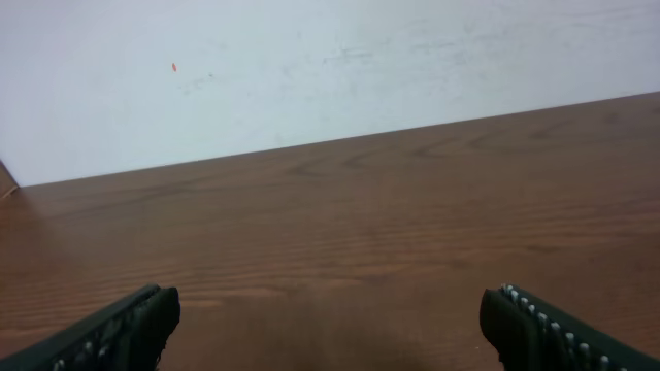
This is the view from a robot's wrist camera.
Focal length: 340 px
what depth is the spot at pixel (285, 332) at 28.4cm
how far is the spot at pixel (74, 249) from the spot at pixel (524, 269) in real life 52.2cm
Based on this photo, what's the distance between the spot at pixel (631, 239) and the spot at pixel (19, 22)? 82.0cm
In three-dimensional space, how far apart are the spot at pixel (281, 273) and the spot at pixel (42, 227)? 39.5cm
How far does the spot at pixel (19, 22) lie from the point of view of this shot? 48.5cm
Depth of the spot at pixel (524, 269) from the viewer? 31.0cm
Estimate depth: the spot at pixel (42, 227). 48.2cm
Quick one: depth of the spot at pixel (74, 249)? 42.5cm
